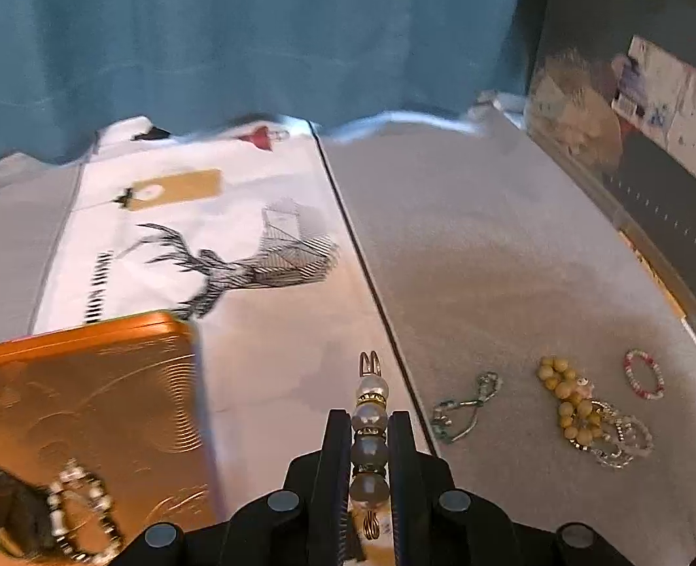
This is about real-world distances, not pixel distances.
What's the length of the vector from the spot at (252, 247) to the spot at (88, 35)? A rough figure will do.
Somewhere around 39 cm.
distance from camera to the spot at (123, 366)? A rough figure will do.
The spot at (123, 366) sits about 28 cm away.
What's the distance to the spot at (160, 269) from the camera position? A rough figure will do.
Approximately 35 cm.
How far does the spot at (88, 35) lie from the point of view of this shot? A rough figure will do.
37 cm from the camera.
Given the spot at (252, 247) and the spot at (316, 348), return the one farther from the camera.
The spot at (252, 247), by depth.
